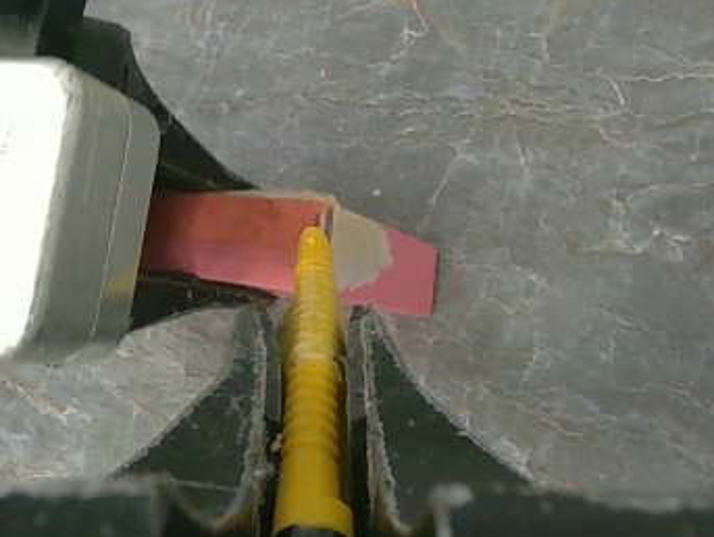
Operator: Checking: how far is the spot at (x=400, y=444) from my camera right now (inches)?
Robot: approx. 3.5 inches
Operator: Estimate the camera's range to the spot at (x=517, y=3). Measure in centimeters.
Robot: approx. 31.0 centimeters
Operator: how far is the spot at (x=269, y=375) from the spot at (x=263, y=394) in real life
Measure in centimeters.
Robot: approx. 0.8 centimeters
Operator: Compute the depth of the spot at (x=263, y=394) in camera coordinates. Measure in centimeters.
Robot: approx. 10.4 centimeters
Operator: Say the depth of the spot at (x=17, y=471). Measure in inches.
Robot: approx. 13.1 inches
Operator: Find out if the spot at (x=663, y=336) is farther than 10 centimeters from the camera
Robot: yes
